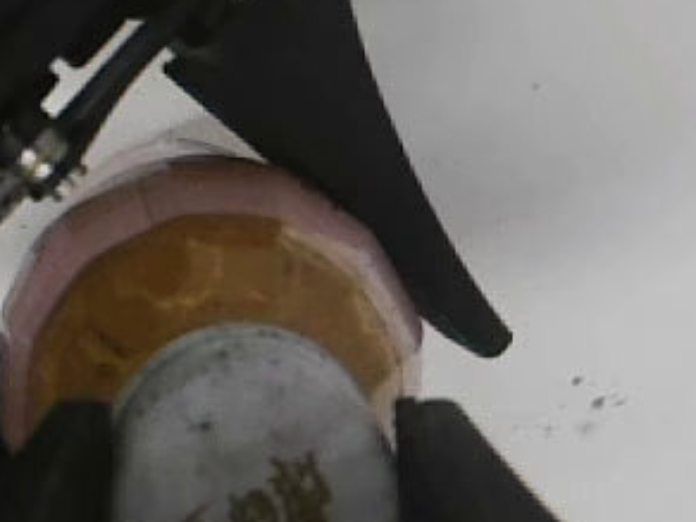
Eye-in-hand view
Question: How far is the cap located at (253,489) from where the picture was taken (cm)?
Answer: about 10.7 cm

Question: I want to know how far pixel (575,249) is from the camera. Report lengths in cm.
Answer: about 34.3 cm

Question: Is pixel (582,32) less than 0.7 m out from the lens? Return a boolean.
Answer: true

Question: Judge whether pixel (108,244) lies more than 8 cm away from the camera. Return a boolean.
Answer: true

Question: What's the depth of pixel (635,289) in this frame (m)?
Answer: about 0.347 m

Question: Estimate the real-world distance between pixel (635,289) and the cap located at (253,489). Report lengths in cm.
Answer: about 25.7 cm

